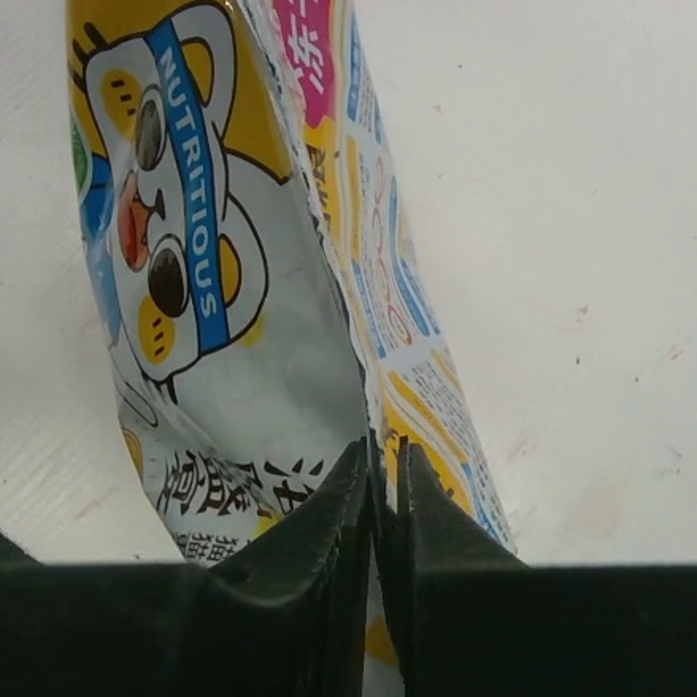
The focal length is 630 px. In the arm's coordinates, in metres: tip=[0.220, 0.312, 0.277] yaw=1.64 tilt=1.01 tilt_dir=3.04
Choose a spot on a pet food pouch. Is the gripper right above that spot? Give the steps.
Pet food pouch: at (270, 324)
Spot straight below the gripper: (297, 452)
Gap right in the picture ≈ -0.027 m
Gap up in the picture ≈ 0.037 m
Picture right, in the arm's axes = (cos(yaw), sin(yaw)) = (cos(1.64), sin(1.64)) = (-0.069, 0.998)
Picture up, in the arm's axes = (-sin(yaw), cos(yaw)) = (-0.998, -0.069)
Move = gap right * picture right + gap up * picture up = -0.027 * (-0.069, 0.998) + 0.037 * (-0.998, -0.069) = (-0.035, -0.029) m
Goal = tip + move = (0.220, 0.312) + (-0.035, -0.029) = (0.185, 0.283) m
Length of the move = sqrt((-0.035)^2 + (-0.029)^2) = 0.045 m
Lined up (within 0.02 m)? 0.045 >= 0.02, so no
